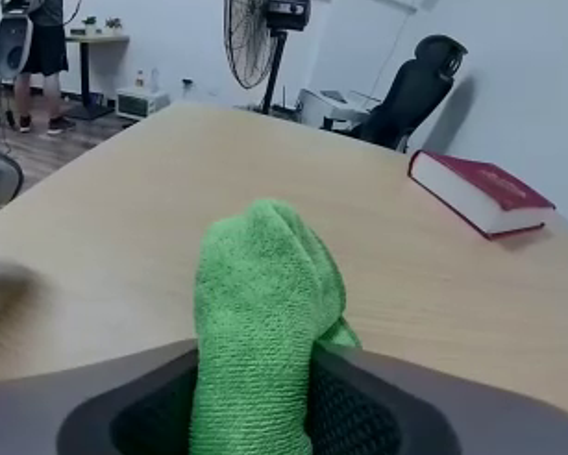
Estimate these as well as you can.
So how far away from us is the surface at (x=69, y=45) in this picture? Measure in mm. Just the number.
1993

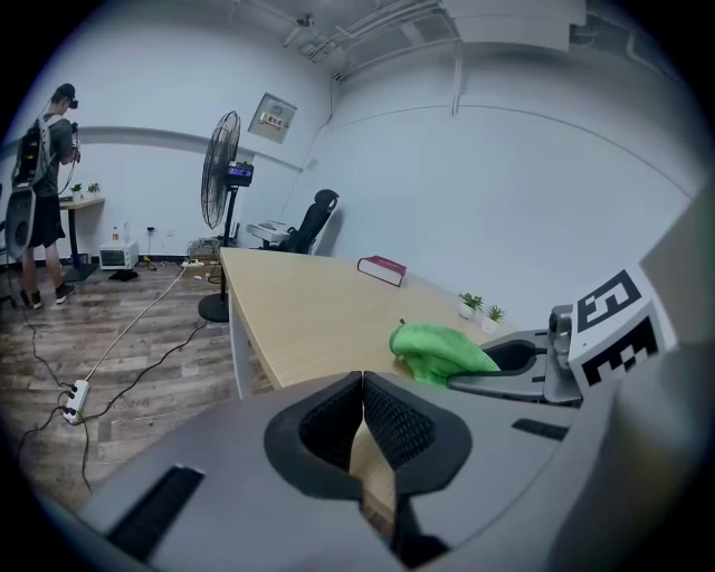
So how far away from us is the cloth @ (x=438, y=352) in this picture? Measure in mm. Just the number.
163

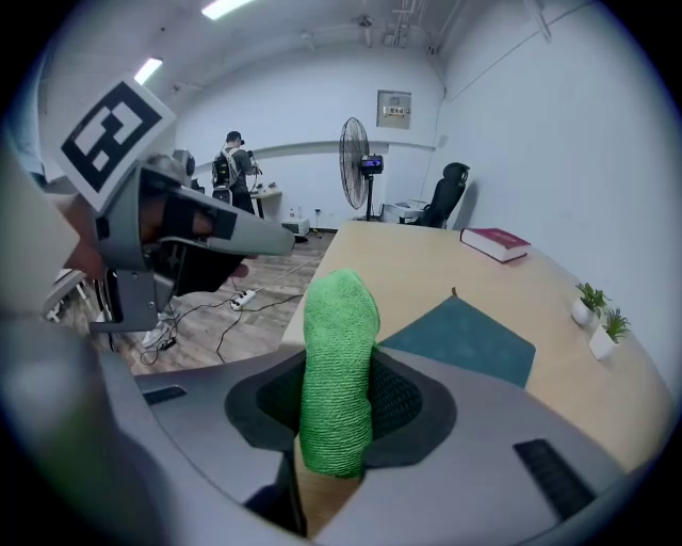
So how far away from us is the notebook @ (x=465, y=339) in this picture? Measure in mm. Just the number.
157

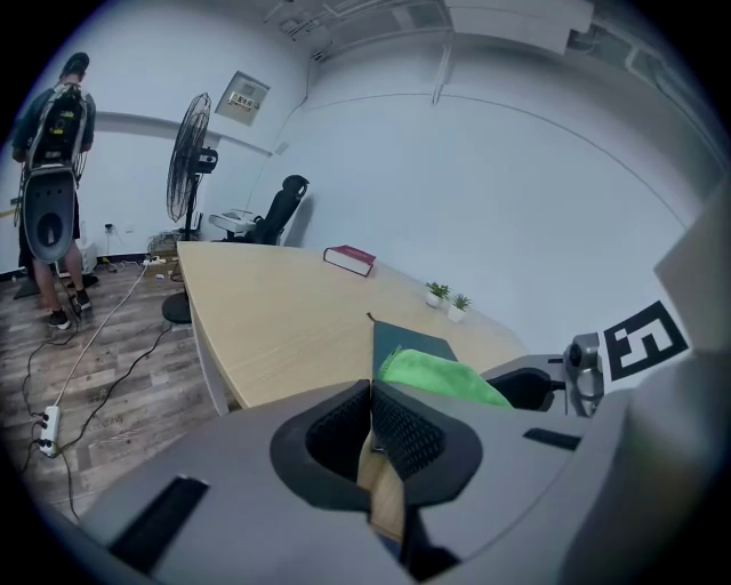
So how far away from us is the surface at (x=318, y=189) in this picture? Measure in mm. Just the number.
1409

